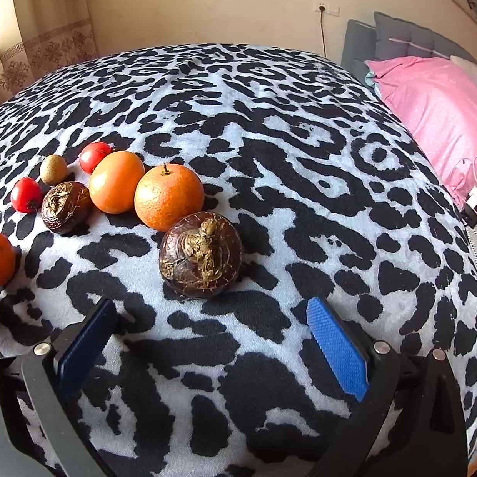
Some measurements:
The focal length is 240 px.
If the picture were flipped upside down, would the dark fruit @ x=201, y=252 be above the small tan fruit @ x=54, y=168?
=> Yes.
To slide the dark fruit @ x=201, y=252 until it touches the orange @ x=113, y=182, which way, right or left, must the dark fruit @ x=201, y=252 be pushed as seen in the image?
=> Left.
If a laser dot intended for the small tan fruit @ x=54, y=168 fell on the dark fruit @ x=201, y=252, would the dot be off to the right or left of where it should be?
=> Right.
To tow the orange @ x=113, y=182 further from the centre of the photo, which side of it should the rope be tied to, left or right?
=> Left.
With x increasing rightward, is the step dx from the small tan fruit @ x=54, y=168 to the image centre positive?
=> Yes.
